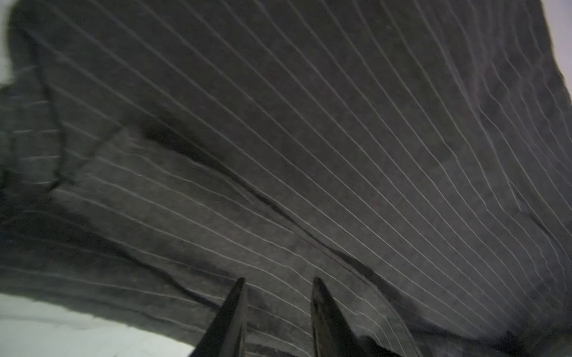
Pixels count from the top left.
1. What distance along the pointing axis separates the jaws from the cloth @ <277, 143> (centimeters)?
5.5 cm.
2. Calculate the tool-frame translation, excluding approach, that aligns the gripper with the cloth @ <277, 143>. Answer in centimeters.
Left 0.1 cm; up 5.0 cm.
